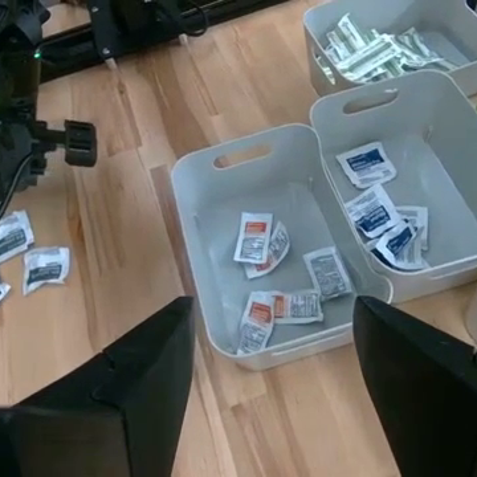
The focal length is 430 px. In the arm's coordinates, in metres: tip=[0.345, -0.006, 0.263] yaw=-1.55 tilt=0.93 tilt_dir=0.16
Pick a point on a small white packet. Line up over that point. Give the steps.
Small white packet: at (256, 223)
Going straight down, the gripper lands at: (318, 443)
Error right in the image ≈ -0.043 m
Error up in the image ≈ 0.204 m
Image right, in the arm's axes = (cos(yaw), sin(yaw)) = (cos(-1.55), sin(-1.55)) = (0.021, -1.000)
Image up, in the arm's axes = (-sin(yaw), cos(yaw)) = (1.000, 0.021)
Move = error right · image right + error up · image up = -0.043 · (0.021, -1.000) + 0.204 · (1.000, 0.021) = (0.203, 0.047) m
New position = tip + move = (0.345, -0.006) + (0.203, 0.047) = (0.548, 0.041) m
Distance to move = √(0.203² + 0.047²) = 0.208 m
Lined up before moving (within 0.02 m)? 0.208 ≥ 0.02, so no
